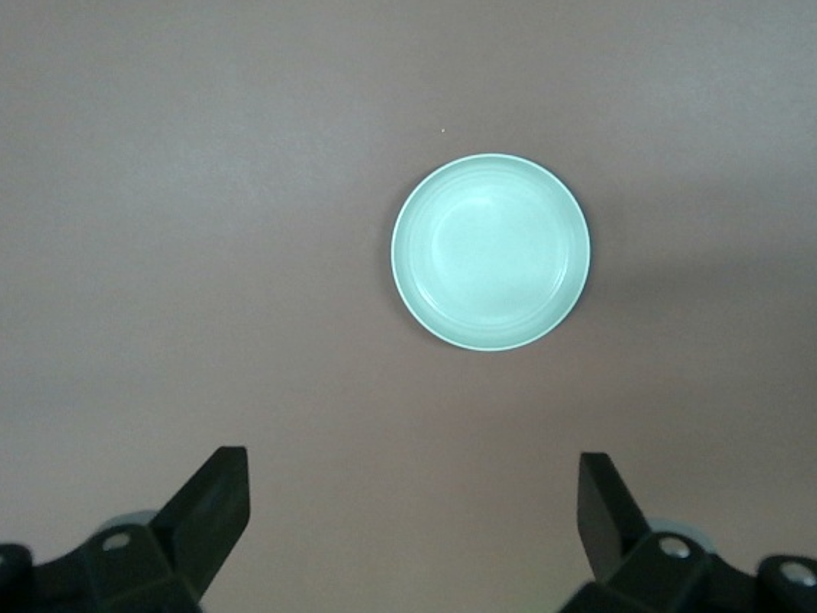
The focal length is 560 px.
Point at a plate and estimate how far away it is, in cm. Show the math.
Location: (491, 235)
Endpoints: (391, 252), (588, 252)
Apparent span = 588 − 391 = 197 px
Real span ≈ 18.2 cm
Distance = focal length × real span / apparent span = 560 × 18.2 / 197 = 51.7 cm
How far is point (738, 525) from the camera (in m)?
0.571
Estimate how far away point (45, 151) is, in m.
0.534
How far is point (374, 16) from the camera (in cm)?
50.3
